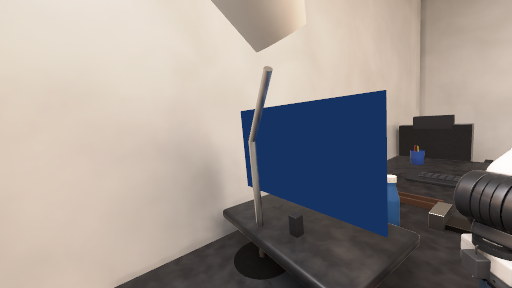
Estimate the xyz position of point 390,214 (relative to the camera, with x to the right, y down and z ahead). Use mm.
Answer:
(466, 244, 712)

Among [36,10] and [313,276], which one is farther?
[36,10]

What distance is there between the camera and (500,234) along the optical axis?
0.34m

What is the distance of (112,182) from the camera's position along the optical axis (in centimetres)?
59.2

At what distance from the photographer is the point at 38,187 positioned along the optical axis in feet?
1.65

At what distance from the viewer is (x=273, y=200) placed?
2.595 ft

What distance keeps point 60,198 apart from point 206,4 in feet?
2.44

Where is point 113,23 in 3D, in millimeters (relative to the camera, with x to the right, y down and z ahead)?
(-399, -337, 575)

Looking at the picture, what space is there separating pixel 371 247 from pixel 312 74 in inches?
34.43

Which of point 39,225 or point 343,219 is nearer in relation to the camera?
point 343,219

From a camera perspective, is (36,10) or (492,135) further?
(492,135)

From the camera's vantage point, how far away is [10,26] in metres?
0.46

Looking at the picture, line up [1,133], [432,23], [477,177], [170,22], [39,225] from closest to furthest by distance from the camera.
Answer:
[477,177], [1,133], [39,225], [170,22], [432,23]

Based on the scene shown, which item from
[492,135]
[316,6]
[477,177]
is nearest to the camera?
[477,177]

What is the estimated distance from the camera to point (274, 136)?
0.57m

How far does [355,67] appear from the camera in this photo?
1.36m

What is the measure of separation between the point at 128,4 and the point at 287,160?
637 mm

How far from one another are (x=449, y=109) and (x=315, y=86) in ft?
5.79

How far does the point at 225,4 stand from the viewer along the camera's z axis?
0.28 m

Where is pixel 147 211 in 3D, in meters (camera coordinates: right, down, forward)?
(-0.343, 0.213, 0.650)

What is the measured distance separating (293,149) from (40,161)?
0.62m

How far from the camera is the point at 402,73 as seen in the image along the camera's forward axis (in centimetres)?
184.2

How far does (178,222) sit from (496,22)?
2741 mm
